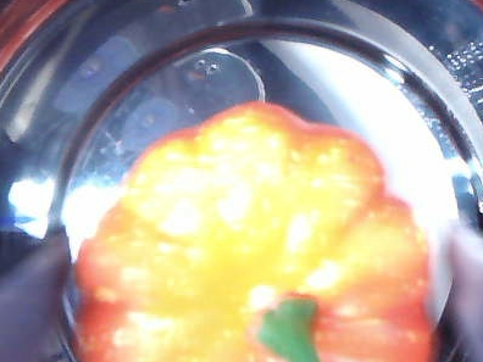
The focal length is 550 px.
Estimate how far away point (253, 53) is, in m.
0.198
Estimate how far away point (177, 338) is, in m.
0.106
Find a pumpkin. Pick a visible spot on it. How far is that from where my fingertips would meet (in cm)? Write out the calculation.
Where the fingertips would meet: at (261, 233), depth ≈ 13.4 cm
Pumpkin: at (253, 257), depth ≈ 10.8 cm
Ahead = object depth - fingertip depth = 10.8 - 13.4 = -2.6 cm
Right of the fingertips ≈ -0.2 cm
Down from the fingertips ≈ 0.0 cm
Total distance = sqrt(ahead^2 + right^2 + down^2) = sqrt((-2.6)^2 + (-0.2)^2 + 0.0^2) = 2.6 cm
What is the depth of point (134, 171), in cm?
11.9
